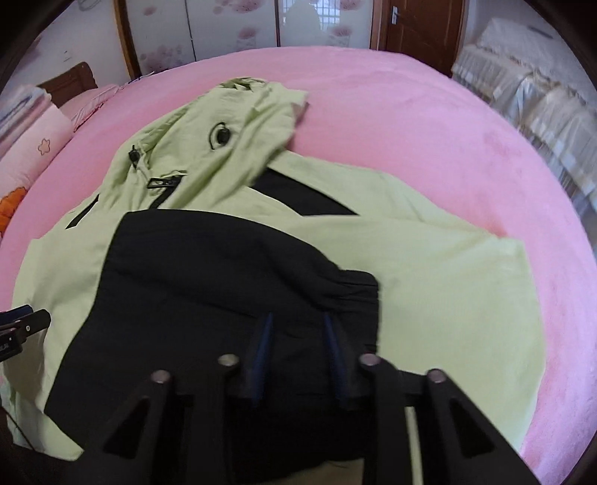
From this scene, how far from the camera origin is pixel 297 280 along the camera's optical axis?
120 millimetres

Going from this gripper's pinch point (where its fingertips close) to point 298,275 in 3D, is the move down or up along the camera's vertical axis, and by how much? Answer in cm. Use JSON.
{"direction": "up", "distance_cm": 2.7}

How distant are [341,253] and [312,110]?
0.699ft

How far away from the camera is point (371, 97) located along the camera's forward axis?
0.949ft

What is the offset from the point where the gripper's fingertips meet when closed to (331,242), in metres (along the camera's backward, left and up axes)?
(-0.007, -0.018, 0.045)

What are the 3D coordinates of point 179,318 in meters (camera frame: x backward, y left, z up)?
(-0.113, 0.068, -0.035)

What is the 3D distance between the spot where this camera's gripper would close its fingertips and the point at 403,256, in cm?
7.2

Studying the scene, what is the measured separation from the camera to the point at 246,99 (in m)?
0.216

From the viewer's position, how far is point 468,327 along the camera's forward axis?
10.2 cm

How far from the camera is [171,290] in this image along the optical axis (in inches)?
4.67

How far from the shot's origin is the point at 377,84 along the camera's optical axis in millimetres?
341

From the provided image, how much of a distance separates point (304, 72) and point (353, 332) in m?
0.544

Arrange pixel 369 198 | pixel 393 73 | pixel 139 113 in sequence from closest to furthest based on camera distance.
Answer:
pixel 369 198, pixel 139 113, pixel 393 73

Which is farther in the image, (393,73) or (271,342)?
(393,73)

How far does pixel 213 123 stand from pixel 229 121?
0.088 feet

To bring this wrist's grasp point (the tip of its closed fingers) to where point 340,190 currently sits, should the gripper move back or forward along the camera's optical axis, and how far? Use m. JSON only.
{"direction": "forward", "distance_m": 0.028}

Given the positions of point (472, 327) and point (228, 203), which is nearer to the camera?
point (472, 327)

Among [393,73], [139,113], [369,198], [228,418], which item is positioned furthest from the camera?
[393,73]

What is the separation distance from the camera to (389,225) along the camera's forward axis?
142 millimetres

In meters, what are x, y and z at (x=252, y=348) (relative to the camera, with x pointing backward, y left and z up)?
(-0.087, 0.019, -0.037)

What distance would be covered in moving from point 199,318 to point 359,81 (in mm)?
482

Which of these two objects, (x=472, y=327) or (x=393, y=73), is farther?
(x=393, y=73)

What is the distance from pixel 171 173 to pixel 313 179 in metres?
0.138

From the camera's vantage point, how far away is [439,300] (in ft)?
0.371

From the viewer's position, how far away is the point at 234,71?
0.468 m

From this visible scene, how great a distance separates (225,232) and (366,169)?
0.122 metres

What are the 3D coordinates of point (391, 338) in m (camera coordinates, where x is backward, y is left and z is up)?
(-0.106, -0.047, -0.042)
